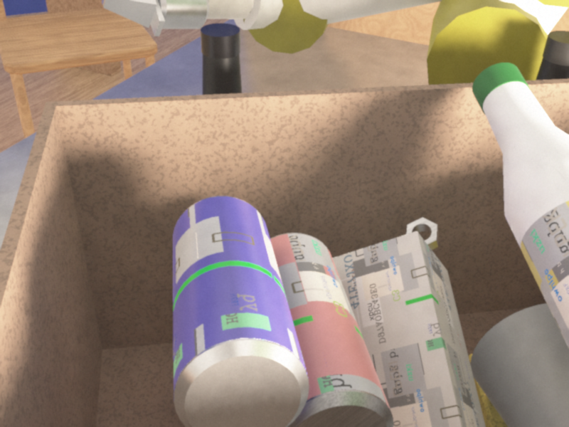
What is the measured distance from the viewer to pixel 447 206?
0.50 m

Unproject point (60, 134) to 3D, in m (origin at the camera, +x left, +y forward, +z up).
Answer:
(0.142, 0.416, 0.050)

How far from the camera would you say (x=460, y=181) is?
491 mm

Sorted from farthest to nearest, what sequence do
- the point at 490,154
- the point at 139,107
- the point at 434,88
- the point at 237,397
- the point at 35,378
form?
the point at 490,154 > the point at 434,88 > the point at 139,107 > the point at 35,378 > the point at 237,397

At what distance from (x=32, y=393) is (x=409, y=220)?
0.31 meters

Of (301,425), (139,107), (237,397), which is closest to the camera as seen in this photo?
(237,397)

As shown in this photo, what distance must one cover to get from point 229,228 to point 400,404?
0.446 ft

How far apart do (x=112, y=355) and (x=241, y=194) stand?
0.18m

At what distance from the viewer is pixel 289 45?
0.78m

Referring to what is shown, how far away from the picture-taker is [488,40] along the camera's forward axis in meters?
0.56

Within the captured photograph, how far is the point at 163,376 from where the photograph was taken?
510 millimetres

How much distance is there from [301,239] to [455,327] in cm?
11.5

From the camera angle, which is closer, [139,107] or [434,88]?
[139,107]

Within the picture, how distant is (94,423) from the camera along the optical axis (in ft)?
1.53

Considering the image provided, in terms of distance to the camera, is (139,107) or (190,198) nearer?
(139,107)

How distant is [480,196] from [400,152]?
0.08m

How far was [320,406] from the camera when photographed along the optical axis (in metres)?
0.28

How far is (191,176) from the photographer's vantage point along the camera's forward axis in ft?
1.48

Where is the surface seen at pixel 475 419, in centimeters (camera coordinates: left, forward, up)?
(-10.9, 37.1, -11.7)

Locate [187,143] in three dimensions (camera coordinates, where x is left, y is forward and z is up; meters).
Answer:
(0.065, 0.436, 0.047)

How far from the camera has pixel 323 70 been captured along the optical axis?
3.355ft

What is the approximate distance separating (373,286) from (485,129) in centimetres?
15.7

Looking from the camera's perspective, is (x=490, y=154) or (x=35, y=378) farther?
(x=490, y=154)
